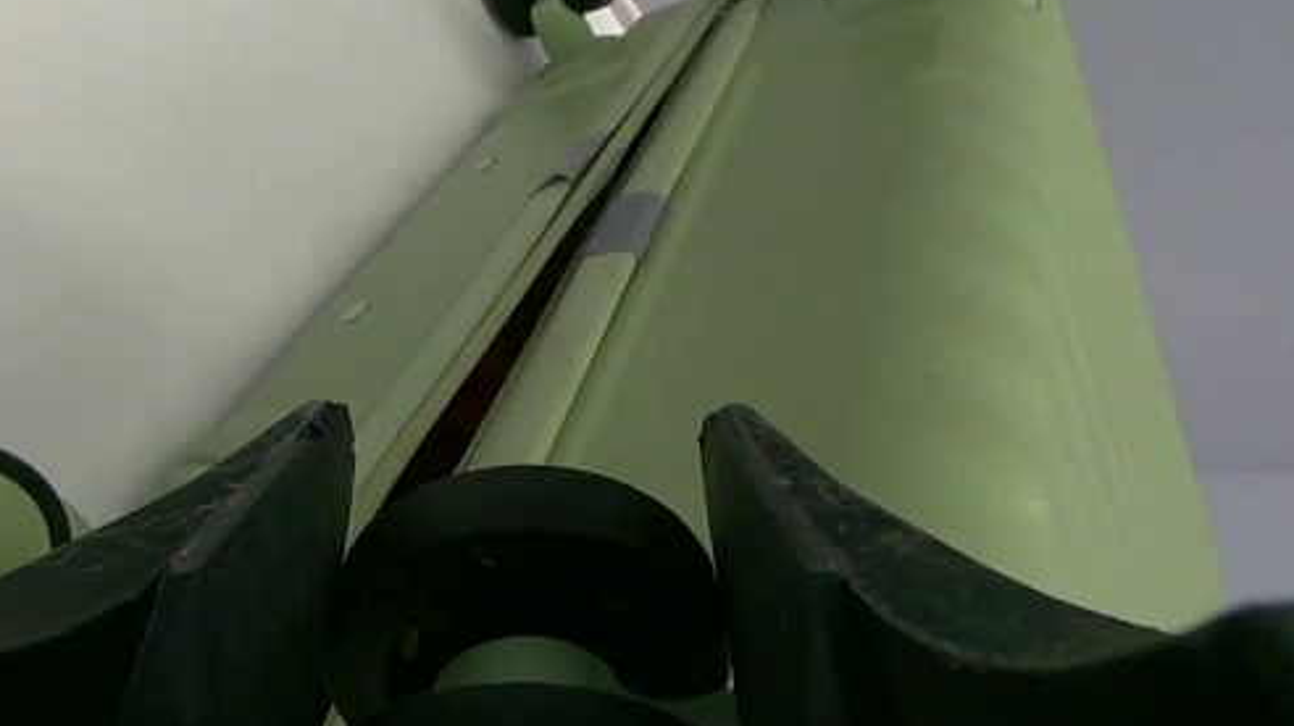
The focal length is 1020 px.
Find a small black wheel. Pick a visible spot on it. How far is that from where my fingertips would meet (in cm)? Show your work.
Where the fingertips would meet: pixel (535, 429), depth ~ 14.9 cm
Small black wheel: pixel (524, 569), depth ~ 12.5 cm
Forward = object depth - fingertip depth = 12.5 - 14.9 = -2.4 cm
Right of the fingertips ~ 0.0 cm
Down from the fingertips ~ 1.4 cm
Distance = sqrt(forward**2 + right**2 + down**2) = sqrt((-2.4)**2 + 0.0**2 + 1.4**2) = 2.8 cm
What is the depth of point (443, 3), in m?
0.459
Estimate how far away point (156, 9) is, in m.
0.329
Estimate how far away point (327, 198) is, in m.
0.381
